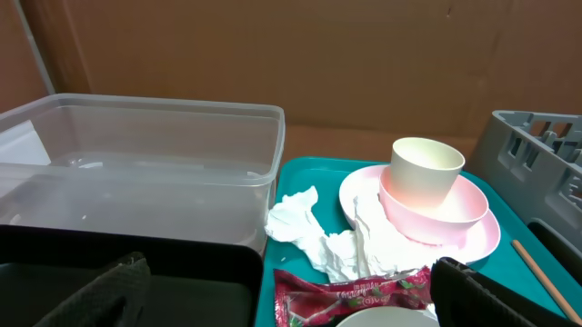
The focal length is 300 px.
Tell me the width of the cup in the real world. 67 millimetres
